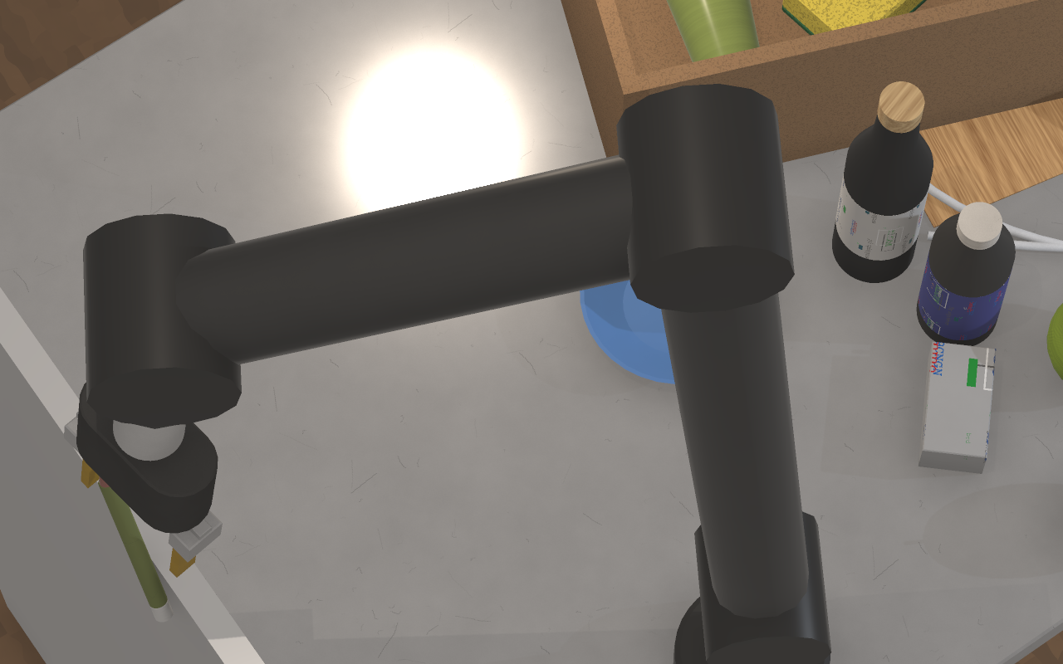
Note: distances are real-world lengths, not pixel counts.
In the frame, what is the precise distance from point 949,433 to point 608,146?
0.33 meters

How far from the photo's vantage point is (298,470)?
8.540 feet

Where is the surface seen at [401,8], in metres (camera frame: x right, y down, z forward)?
(-0.097, -0.240, 2.747)

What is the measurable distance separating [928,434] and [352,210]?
449mm

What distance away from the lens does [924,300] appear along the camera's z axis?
8.559ft

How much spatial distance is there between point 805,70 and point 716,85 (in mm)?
751

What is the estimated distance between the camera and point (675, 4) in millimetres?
2693

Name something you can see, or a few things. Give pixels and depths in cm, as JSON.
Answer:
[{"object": "marker", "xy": [137, 554], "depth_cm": 223.2}, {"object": "bottle", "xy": [966, 276], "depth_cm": 253.5}]

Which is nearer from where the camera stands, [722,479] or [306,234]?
[306,234]

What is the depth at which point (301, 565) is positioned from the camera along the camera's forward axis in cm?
257.5

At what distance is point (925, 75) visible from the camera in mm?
2621

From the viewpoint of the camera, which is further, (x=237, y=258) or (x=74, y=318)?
(x=74, y=318)

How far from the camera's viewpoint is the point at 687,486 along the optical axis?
2597 mm

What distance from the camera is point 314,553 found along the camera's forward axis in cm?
257.9

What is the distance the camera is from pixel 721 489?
7.031ft

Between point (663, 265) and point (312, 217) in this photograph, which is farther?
point (312, 217)

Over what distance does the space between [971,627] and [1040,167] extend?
1.177ft

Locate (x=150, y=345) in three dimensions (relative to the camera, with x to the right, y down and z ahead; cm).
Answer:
(-19.7, 0.7, 191.0)
